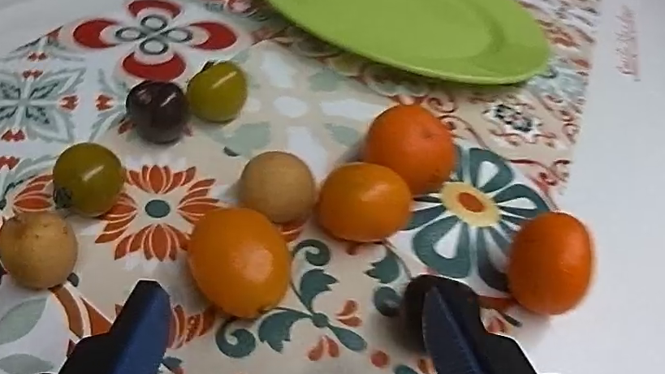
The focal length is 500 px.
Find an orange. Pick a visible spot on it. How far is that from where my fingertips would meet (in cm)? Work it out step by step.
Where the fingertips would meet: pixel (301, 291), depth ≈ 12.9 cm
Orange: pixel (409, 142), depth ≈ 19.6 cm
Ahead = object depth - fingertip depth = 19.6 - 12.9 = 6.7 cm
Right of the fingertips ≈ 4.3 cm
Down from the fingertips ≈ -4.1 cm
Distance = sqrt(ahead^2 + right^2 + down^2) = sqrt(6.7^2 + 4.3^2 + (-4.1)^2) = 9.0 cm
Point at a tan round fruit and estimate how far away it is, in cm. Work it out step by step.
Pixel: (278, 186)
Edges: (244, 167), (313, 205)
Size in the image = sqrt((313 - 244)^2 + (205 - 167)^2) = 79 px
Physical size ≈ 2.9 cm
Distance = focal length * physical size / size in the image = 500 * 2.9 / 79 = 18.4 cm
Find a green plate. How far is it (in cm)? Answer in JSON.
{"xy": [409, 10], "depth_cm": 35.2}
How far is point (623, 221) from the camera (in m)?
0.228
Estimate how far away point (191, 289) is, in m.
0.164
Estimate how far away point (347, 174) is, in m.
0.185
